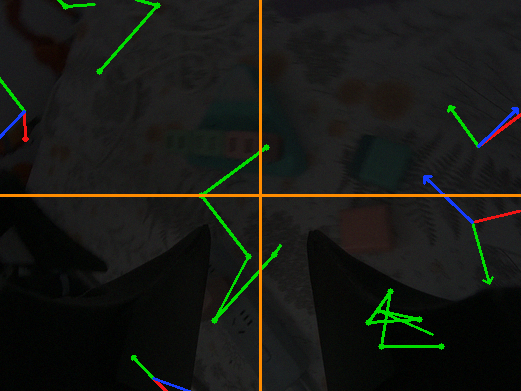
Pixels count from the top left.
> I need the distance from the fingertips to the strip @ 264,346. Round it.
21 cm.
